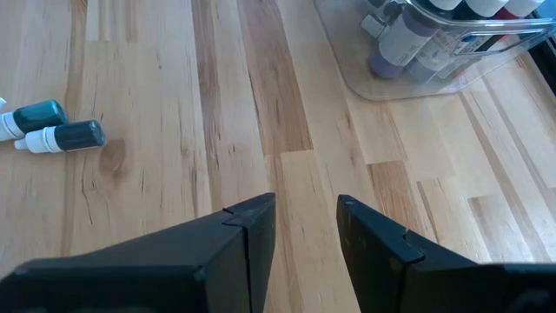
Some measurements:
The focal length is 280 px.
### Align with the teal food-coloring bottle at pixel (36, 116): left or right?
left

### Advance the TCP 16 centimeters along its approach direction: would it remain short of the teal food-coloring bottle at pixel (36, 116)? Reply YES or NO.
NO

